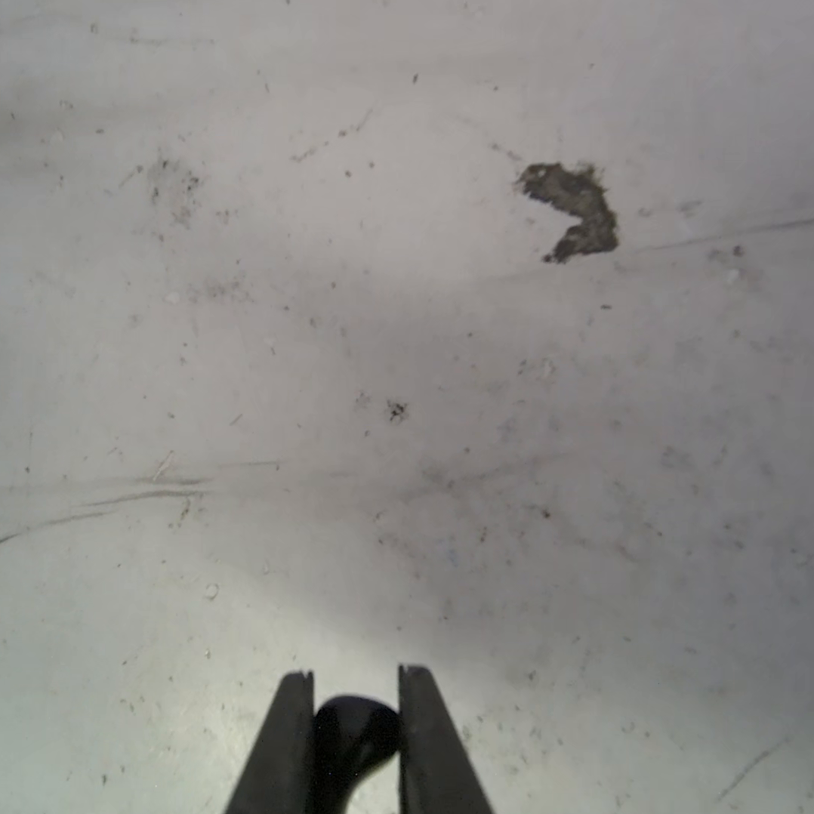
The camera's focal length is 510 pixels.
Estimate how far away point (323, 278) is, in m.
0.152
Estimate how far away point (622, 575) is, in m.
0.134
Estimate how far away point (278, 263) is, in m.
0.155
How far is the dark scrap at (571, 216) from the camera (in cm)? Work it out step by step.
True span ≈ 2.7 cm
Endpoints: (552, 163), (586, 255)
Span in pixels = √((586 − 552)² + (255 − 163)²) = 98 px
Depth = focal length × true span / span in pixels = 510 × 2.7 / 98 = 14.1 cm
